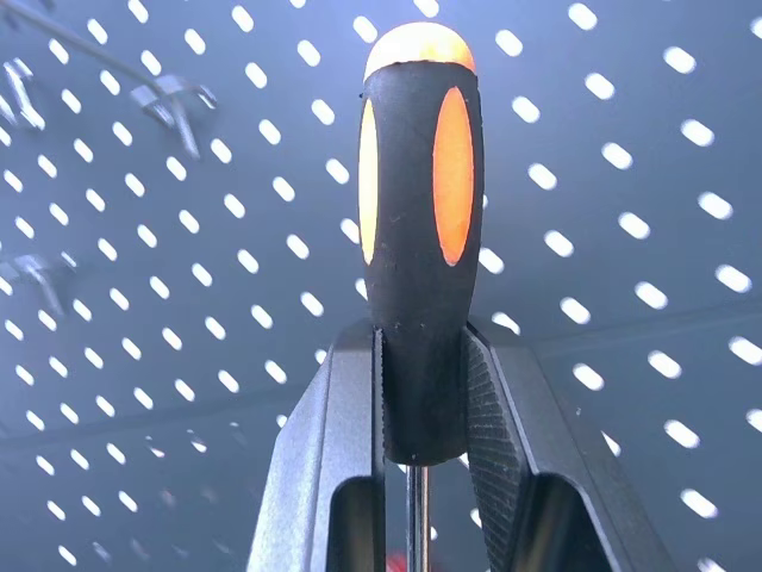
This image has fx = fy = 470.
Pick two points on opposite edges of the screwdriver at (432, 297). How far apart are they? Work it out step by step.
Actual size ≈ 1.9 cm
Opposite edges: (368, 297), (470, 297)
Size in the image = 470 - 368 = 102 px
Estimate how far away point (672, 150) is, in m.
0.159
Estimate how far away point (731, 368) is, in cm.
15.9
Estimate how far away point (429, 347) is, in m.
0.085
